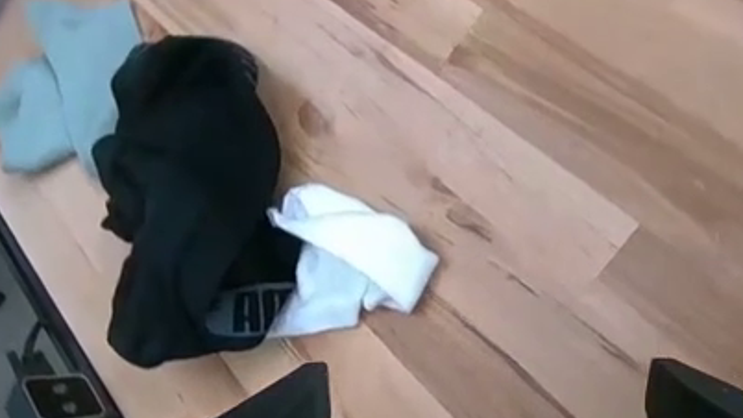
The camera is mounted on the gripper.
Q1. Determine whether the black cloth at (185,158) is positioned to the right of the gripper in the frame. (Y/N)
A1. N.

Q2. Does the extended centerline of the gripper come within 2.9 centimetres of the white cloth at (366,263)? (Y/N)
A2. N.

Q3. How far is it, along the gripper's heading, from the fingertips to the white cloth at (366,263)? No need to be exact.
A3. 21 centimetres.

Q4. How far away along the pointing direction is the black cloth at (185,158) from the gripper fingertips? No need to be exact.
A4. 27 centimetres.

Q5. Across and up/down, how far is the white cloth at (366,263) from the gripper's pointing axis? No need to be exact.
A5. Left: 5 centimetres and down: 5 centimetres.

